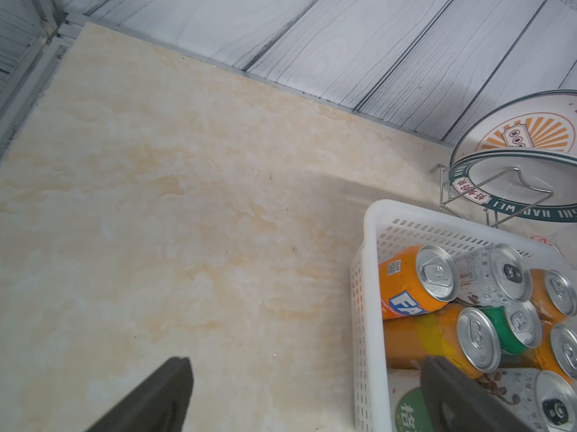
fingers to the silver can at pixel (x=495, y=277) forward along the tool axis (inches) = 4.8
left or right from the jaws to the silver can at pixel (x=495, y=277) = right
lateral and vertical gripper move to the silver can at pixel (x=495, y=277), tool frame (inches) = right by 7.3, down by 2.5
